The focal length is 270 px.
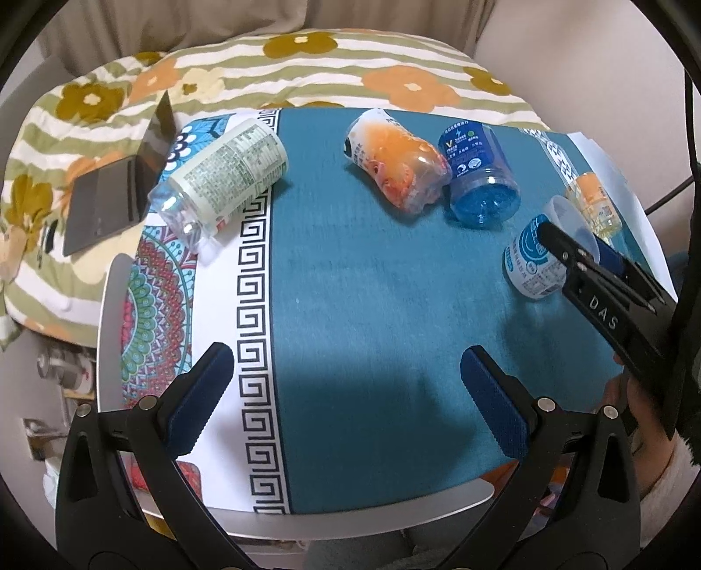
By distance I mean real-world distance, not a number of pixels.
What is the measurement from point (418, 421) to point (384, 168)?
7.48 inches

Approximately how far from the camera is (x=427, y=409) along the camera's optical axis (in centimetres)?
16.9

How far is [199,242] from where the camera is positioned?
197 millimetres

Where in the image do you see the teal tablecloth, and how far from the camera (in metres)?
(350, 285), 0.202 metres

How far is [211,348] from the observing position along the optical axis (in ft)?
0.315

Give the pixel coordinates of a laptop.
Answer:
(118, 192)

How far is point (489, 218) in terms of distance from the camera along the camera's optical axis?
222 millimetres

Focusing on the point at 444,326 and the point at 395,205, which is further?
the point at 395,205

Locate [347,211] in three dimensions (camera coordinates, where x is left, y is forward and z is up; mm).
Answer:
(1, 227, 50)

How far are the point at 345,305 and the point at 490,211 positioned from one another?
151mm

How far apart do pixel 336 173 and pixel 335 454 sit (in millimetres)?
234

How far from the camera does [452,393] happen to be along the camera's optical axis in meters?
0.174

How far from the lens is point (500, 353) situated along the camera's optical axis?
18.8 centimetres

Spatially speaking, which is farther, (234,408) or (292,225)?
(292,225)

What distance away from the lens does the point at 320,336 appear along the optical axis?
0.605ft

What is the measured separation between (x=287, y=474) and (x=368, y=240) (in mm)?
188

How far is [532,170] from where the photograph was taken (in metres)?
0.287

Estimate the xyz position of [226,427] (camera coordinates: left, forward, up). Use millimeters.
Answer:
(85, 151, -109)

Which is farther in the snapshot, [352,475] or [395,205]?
[395,205]
